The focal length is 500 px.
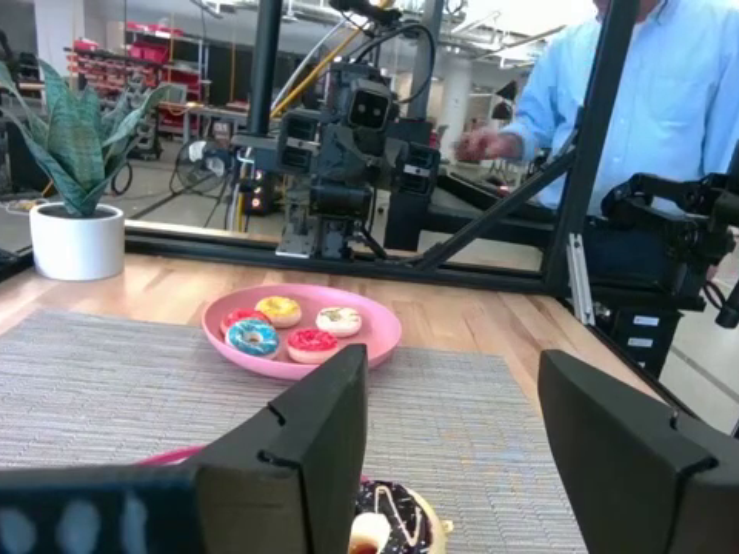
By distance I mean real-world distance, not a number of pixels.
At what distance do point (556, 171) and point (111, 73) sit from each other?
158.72 inches

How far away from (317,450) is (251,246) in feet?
2.442

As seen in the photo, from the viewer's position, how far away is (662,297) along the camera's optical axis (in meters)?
0.840

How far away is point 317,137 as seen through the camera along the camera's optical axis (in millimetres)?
584

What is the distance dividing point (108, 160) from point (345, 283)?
0.335 m

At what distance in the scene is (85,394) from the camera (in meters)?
0.424

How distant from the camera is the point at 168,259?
73.4 cm

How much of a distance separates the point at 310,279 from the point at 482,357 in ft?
0.921

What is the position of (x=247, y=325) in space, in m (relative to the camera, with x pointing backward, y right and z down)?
(-0.498, -0.118, 0.048)

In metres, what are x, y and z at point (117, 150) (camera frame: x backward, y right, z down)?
(-0.642, -0.307, -0.156)

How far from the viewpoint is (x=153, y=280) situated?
0.657 metres

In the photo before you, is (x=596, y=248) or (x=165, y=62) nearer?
(x=596, y=248)

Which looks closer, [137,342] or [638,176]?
[137,342]

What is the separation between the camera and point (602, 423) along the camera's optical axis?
2.82 inches

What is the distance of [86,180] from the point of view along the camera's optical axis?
0.628 meters

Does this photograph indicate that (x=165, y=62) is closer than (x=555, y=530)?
No

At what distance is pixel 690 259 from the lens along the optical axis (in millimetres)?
768
